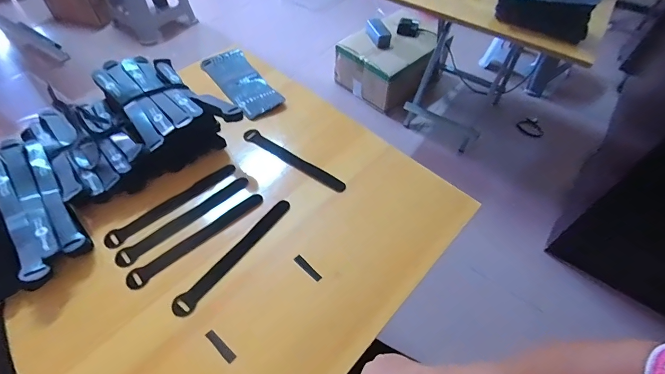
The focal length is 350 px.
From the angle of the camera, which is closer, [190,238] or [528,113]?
[190,238]

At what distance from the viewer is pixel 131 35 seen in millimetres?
1713

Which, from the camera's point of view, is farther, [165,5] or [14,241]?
[165,5]

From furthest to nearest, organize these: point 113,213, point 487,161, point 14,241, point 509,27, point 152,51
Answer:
point 152,51 → point 487,161 → point 509,27 → point 113,213 → point 14,241

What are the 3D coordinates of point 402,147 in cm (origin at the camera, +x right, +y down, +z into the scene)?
(29.0, -16.4, 146.3)

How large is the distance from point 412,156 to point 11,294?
4.167 ft

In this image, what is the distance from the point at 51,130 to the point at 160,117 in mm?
174

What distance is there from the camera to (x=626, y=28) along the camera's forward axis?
6.367 ft

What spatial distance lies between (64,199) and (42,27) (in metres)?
2.002

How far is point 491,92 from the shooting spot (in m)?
1.403

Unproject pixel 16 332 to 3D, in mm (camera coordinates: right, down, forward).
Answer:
(-354, 164, 394)

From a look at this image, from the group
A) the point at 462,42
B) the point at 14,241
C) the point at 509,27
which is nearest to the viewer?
the point at 14,241

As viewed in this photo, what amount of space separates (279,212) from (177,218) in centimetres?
14.4

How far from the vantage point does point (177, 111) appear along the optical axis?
1.677 feet

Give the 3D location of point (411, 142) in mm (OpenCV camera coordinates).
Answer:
(319, -180, 1416)

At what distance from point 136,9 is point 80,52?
0.479 meters

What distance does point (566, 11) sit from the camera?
794mm

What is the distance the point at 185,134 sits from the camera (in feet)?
1.773

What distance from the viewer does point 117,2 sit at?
1606mm

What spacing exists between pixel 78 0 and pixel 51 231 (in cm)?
169.2

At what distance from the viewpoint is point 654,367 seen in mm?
282

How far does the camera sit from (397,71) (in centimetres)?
129.2
